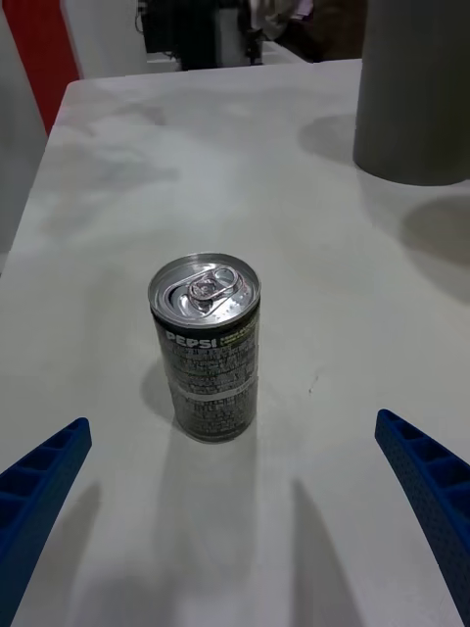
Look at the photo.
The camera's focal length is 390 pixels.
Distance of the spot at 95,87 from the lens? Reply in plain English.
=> 81 cm or so.
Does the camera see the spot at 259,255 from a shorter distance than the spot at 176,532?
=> Nope.
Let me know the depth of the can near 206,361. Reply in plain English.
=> It's 17 cm away.
